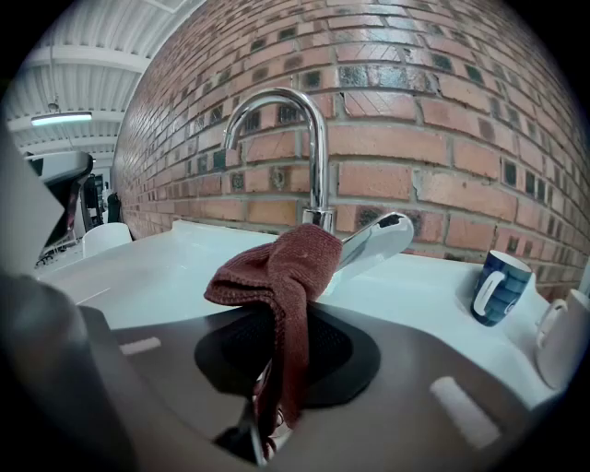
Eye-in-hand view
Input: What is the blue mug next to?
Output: The blue mug is next to a white mug.
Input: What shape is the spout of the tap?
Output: The spout is a tall, curved arch, like an upside-down U.
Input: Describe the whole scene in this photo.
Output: A fisheye view shows a white counter with a chrome faucet in front of a brick wall. A reddish-brown cloth is bunched up in the middle of the view, above a dark rounded pad on a grey surface. Two mugs stand on the right, and a white ceiling with a lit lamp is visible at the upper left.
Input: Can you tell me which is farther away, the point at (222, 254) or the point at (331, 311)? Answer in a sentence.
Output: Of the point at (222, 254) and the point at (331, 311), the one sitting further away is the point at (222, 254).
